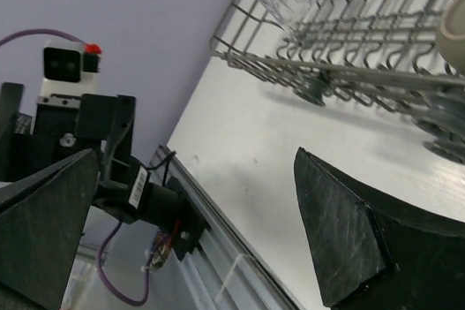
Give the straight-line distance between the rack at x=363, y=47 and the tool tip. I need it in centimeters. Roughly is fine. 30 centimetres away.
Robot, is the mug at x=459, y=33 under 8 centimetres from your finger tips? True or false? false
